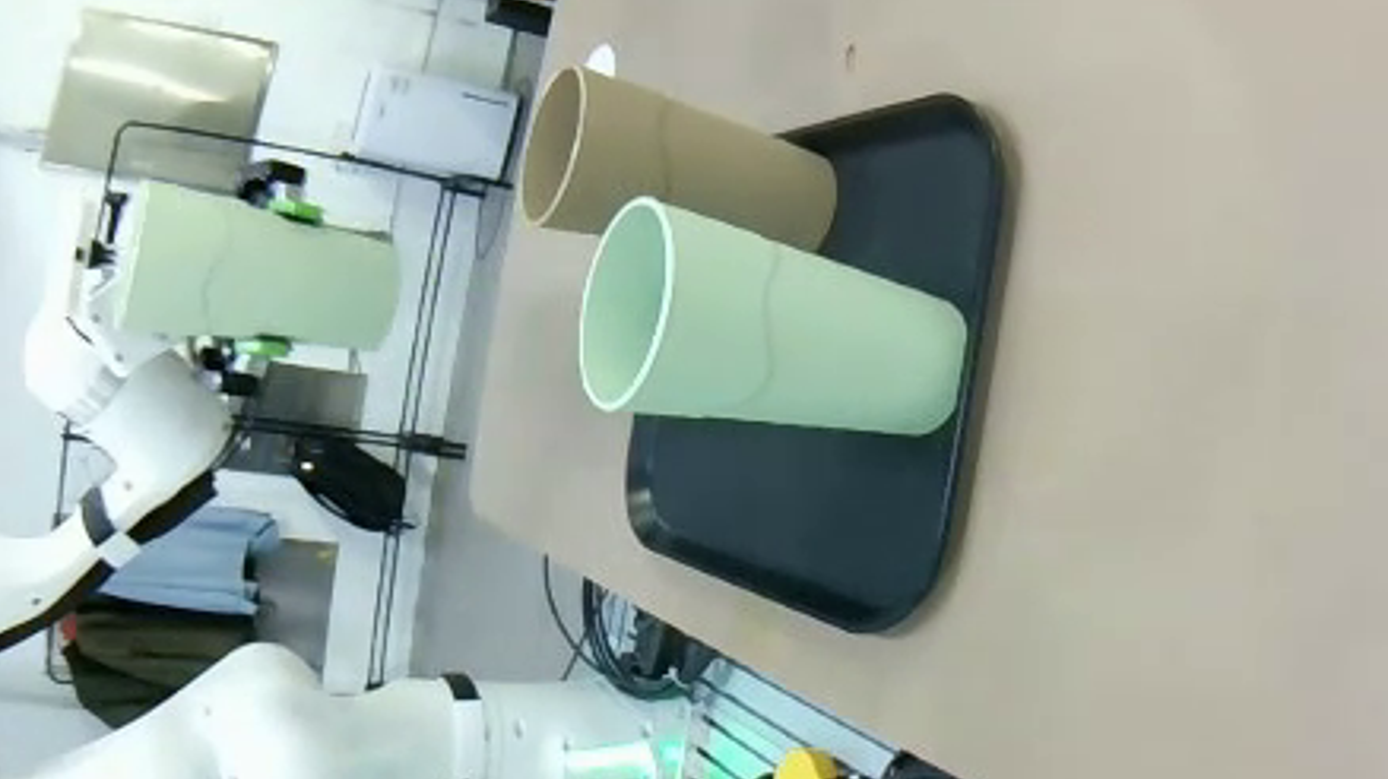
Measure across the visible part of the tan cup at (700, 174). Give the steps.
True span ≈ 17.1 cm
Edges: (527, 140), (834, 201)
Apparent span = √((834 - 527)² + (201 - 140)²) = 313 px
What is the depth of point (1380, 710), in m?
0.330
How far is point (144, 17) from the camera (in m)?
3.375
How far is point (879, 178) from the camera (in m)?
0.587
